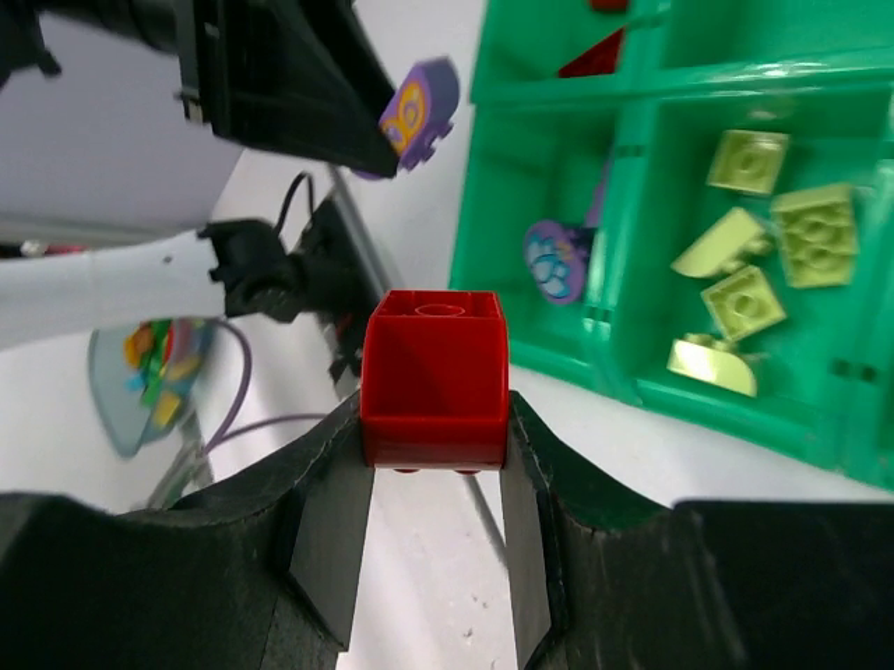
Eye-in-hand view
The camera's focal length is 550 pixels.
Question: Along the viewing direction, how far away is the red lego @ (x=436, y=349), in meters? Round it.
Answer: 0.13

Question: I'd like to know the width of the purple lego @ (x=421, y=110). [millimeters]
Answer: 29

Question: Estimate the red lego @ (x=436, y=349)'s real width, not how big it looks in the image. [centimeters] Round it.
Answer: 3

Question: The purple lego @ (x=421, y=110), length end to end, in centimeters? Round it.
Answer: 5

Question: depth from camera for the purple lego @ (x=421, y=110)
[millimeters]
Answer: 240

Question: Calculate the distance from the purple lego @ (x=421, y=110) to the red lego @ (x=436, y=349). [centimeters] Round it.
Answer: 15

